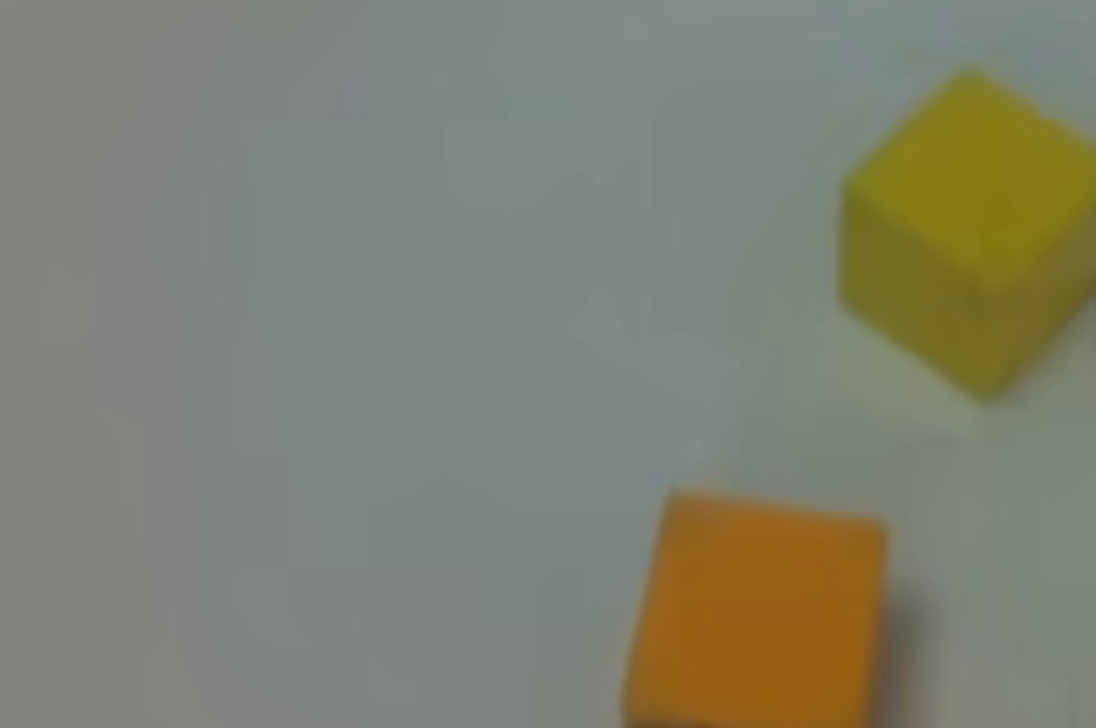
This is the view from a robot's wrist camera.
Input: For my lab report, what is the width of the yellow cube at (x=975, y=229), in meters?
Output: about 0.054 m
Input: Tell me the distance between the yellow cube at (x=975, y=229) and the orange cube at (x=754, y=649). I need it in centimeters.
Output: about 9.7 cm
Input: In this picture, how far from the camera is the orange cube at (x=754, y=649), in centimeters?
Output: about 35.9 cm
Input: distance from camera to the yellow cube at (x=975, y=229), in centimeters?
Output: about 40.9 cm
